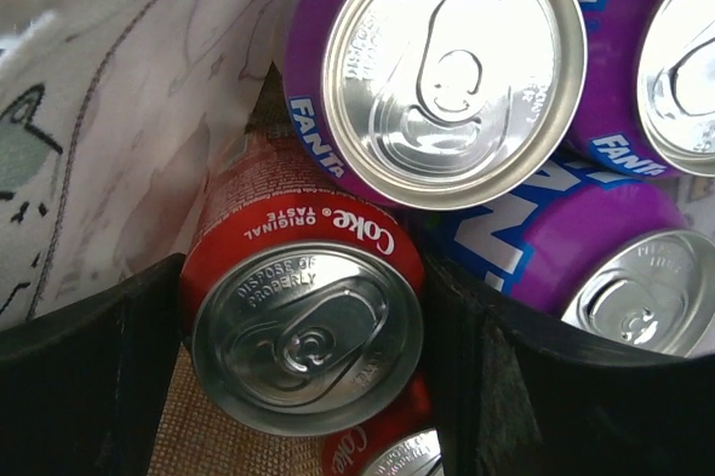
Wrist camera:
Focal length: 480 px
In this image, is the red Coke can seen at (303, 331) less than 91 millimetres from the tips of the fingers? Yes.
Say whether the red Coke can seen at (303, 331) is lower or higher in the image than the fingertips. Lower.
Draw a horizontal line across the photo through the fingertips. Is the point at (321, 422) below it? Yes.
